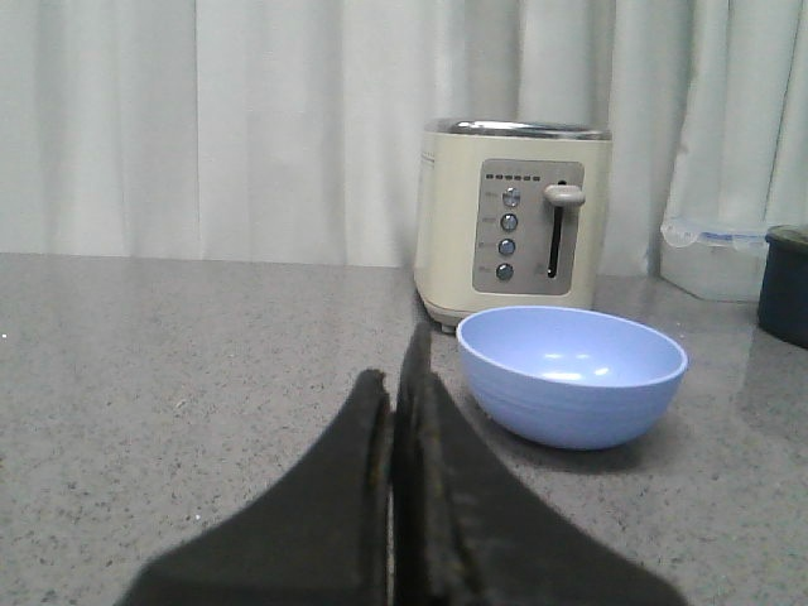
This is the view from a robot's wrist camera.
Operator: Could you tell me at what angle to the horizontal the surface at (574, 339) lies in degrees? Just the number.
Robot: 64
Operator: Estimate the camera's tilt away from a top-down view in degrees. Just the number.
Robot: 73
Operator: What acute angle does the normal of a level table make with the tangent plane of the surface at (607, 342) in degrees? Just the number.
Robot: 21
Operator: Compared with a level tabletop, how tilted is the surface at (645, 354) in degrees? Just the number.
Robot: 70
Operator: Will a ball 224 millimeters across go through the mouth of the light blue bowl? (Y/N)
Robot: N
